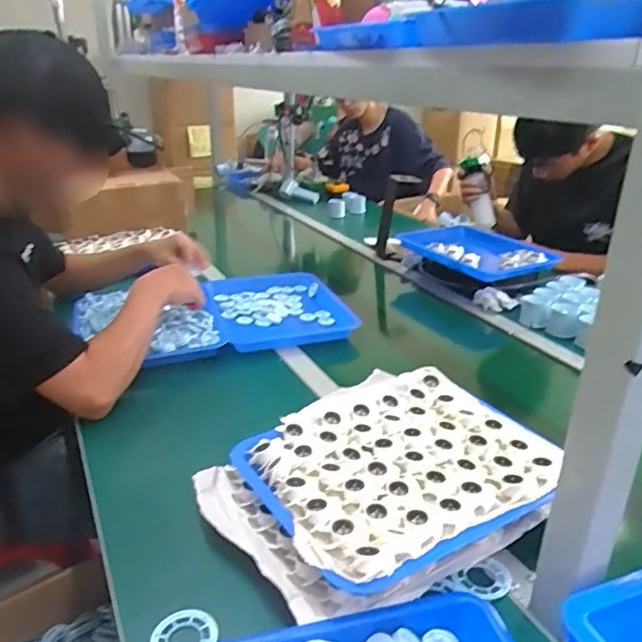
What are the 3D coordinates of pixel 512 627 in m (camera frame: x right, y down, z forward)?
(0.178, 0.285, 0.538)

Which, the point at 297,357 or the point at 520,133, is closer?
the point at 297,357

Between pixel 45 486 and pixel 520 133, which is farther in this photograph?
pixel 520 133

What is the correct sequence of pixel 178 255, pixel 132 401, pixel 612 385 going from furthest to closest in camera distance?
pixel 178 255, pixel 132 401, pixel 612 385

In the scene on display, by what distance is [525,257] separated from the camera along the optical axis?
1.327m

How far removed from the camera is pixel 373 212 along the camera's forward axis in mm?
2140

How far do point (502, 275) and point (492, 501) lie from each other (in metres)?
0.809

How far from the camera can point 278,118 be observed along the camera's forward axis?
2.128 metres

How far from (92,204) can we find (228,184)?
120.9 cm

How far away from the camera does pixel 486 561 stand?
59.8 centimetres

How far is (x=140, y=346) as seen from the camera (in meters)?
0.885

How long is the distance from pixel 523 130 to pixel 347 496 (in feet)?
3.985

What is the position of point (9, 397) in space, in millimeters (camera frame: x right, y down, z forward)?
(-523, 128, 972)

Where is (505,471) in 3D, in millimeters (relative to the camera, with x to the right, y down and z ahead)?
(199, 163, 626)

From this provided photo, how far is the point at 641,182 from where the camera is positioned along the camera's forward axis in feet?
1.248

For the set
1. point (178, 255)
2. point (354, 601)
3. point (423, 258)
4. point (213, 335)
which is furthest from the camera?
point (423, 258)

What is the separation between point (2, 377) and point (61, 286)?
1.273ft

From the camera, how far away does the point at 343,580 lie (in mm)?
497

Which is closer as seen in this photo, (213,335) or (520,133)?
(213,335)

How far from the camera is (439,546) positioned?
0.532 m

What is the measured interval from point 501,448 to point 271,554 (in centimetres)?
28.8

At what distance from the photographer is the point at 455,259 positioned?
4.434 feet

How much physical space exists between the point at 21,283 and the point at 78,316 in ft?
0.964
